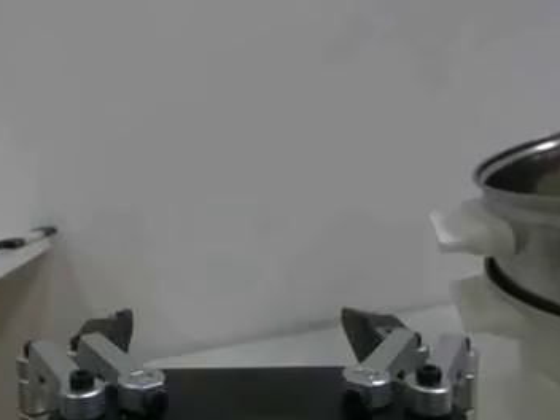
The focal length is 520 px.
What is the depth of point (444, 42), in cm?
63.3
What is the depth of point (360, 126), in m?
0.665
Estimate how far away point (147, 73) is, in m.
0.692
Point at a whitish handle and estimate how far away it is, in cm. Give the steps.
Pixel: (473, 233)
Edge pixels: (435, 228), (511, 228)
Size in the image = 511 − 435 = 76 px
Real size ≈ 5.1 cm
Depth = focal length × real size ÷ size in the image = 520 × 5.1 ÷ 76 = 34.9 cm
